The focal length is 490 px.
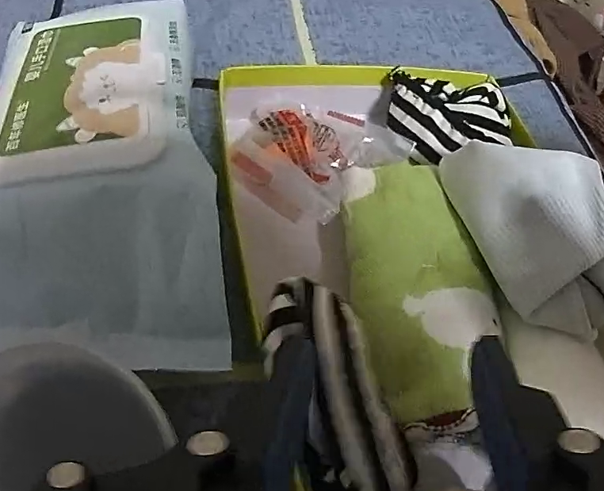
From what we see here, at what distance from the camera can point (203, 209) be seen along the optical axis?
0.14m

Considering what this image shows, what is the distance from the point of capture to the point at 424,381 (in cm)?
14.7

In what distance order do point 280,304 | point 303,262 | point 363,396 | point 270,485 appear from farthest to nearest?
point 303,262 → point 280,304 → point 363,396 → point 270,485

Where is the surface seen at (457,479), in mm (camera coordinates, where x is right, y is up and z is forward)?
(46, -74, 135)

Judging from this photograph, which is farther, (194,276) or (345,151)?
(345,151)

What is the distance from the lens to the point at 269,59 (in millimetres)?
272

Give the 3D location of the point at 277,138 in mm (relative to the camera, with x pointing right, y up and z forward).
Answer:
(-11, 43, 196)

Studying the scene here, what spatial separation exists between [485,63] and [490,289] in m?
0.20

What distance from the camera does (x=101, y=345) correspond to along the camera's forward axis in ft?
0.47

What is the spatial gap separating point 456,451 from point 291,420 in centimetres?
6.9

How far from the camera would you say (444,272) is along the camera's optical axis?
17.1cm

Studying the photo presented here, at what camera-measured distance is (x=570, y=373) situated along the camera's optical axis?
0.478ft

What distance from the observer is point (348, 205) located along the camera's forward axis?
187 millimetres

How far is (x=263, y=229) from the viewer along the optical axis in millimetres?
188

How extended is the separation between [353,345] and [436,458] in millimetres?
44

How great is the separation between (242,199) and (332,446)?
101 mm

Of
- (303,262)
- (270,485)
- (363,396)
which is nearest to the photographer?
(270,485)

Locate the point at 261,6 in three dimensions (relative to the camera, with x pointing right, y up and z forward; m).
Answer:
(-0.032, 0.158, 0.299)

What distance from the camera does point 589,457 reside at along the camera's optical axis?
2.62 inches

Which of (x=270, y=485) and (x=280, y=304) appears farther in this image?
(x=280, y=304)

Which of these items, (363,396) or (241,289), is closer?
(363,396)

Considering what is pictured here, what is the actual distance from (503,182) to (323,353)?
0.09 meters

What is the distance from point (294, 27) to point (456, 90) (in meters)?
0.12
